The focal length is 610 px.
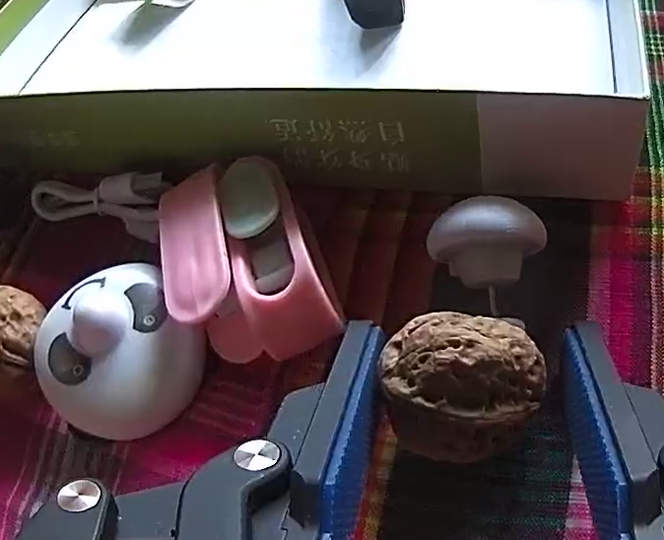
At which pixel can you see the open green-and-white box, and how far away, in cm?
(176,137), 16.0 cm

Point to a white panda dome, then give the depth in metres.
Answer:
[117, 354], 0.129 metres

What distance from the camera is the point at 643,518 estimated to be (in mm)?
67

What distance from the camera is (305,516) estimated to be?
0.254ft

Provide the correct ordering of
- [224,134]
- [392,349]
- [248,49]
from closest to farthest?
[392,349], [224,134], [248,49]

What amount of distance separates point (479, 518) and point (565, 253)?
6.5 centimetres

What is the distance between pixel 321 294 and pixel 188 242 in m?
0.034

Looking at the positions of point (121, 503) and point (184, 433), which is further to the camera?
point (184, 433)

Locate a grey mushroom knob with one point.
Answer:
(487, 236)

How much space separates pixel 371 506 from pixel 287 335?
39 millimetres

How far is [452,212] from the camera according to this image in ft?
0.398

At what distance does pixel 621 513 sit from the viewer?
69 mm

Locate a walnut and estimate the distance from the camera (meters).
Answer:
(462, 393), 0.103 meters

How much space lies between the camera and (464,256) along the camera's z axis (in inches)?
4.78

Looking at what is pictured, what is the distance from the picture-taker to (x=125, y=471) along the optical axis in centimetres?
13.4

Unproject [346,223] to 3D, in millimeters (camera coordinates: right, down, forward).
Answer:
(4, -12, 156)

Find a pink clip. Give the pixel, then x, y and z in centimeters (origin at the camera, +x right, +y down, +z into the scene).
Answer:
(243, 276), at (-1.9, 0.2, 12.8)

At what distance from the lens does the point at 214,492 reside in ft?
0.254

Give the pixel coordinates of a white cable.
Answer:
(98, 201)

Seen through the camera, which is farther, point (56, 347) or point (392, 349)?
point (56, 347)

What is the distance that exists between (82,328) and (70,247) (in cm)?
5.7

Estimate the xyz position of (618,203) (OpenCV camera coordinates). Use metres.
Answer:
(0.070, -0.016, 0.137)

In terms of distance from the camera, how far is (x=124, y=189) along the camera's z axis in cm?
16.3
